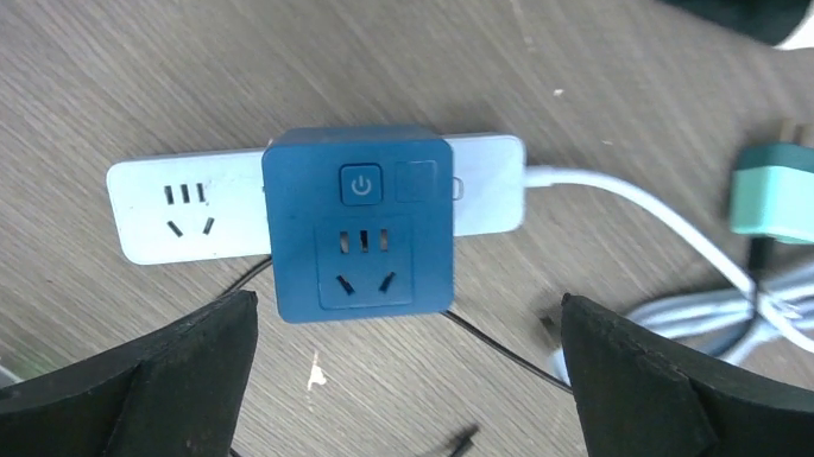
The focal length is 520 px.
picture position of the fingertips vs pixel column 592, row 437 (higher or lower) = Higher.
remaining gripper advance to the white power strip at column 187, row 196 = 6.8 cm.
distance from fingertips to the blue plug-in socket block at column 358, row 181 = 4.2 cm.
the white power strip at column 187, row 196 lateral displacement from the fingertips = 9.1 cm left.
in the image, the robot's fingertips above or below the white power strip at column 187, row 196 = Below.
